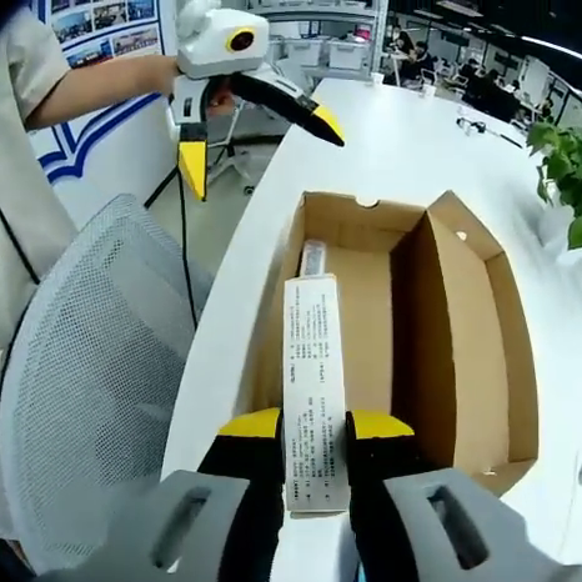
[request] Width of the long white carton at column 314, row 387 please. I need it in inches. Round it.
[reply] 1
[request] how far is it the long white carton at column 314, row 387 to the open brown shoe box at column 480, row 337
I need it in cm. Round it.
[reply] 22
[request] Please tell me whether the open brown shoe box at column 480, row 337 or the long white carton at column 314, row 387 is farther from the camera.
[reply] open brown shoe box
